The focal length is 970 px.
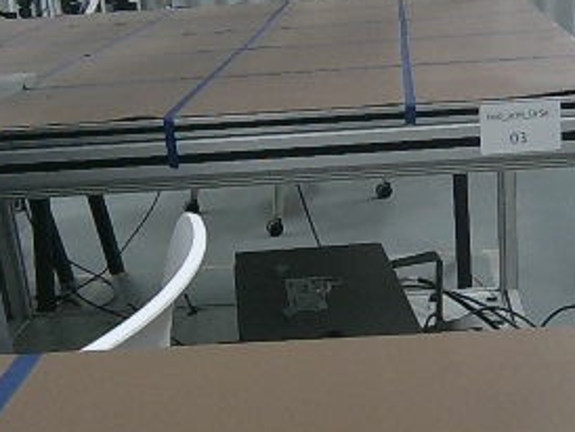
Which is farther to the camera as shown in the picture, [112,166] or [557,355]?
[112,166]

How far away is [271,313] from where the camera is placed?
1.662 metres

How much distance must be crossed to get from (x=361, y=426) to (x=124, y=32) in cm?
158.0

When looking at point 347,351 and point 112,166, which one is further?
point 112,166

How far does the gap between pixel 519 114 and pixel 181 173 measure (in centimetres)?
34.7

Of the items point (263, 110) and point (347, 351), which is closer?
point (347, 351)

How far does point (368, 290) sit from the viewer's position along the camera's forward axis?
1.716m

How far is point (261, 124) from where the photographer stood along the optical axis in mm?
994

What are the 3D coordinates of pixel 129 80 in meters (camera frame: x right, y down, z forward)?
(-0.200, -0.172, 1.269)

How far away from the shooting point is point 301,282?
1.781 m

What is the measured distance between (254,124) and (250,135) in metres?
0.012

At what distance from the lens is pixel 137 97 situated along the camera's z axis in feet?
3.738

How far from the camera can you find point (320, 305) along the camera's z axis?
167.8 cm

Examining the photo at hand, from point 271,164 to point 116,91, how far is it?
29.8cm

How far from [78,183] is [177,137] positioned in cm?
11.6

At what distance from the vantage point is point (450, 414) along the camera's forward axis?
33.3 centimetres

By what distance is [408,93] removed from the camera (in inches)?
40.65

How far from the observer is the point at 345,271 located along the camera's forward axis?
71.43 inches

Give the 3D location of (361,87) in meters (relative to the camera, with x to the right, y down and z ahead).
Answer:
(0.083, -0.143, 1.080)

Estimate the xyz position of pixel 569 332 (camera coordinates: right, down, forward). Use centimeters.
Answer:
(11.3, 4.7, 38.0)
